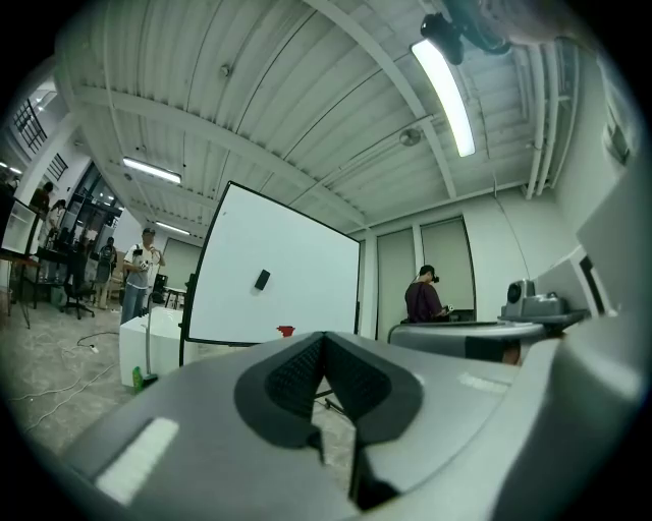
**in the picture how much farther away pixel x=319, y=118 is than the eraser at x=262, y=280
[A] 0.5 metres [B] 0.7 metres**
[A]

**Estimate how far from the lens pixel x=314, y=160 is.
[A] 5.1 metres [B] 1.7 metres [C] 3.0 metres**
[B]

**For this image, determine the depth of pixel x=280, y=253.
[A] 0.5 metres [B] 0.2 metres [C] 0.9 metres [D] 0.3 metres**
[C]

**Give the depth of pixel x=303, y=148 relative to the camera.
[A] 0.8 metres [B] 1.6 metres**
[B]

